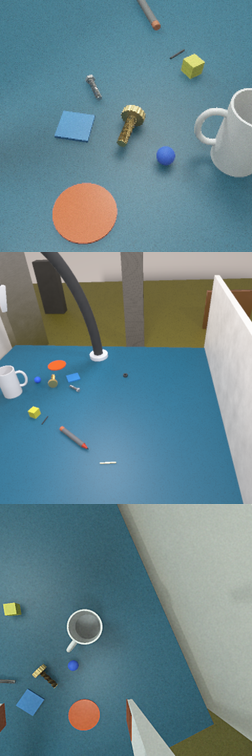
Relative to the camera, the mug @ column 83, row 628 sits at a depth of 44.8 centimeters.
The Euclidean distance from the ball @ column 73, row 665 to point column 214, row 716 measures 133.1 centimeters.
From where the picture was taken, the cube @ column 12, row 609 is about 39.2 centimeters away.
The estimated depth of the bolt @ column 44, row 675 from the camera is 41.4 centimeters.
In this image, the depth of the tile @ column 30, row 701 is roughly 42.6 centimeters.
